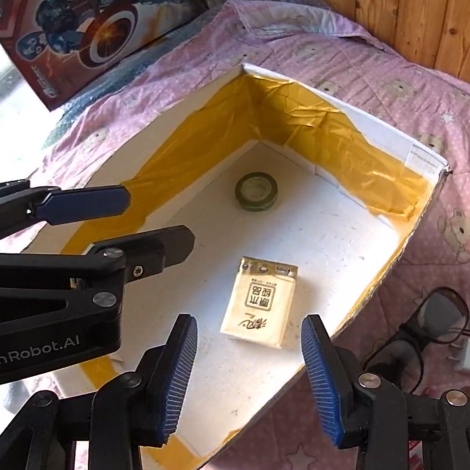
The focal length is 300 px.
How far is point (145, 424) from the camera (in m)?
0.065
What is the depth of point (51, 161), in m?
0.448
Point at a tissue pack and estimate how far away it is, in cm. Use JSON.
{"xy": [260, 303], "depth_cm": 26.0}
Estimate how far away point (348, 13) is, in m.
0.456
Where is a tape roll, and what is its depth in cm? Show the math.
Location: (256, 190)
Endpoints: (234, 191), (277, 191)
Size in the image = 277 − 234 = 43 px
Real size ≈ 4.8 cm
Distance = focal length × real size ÷ size in the image = 300 × 4.8 ÷ 43 = 33.5 cm
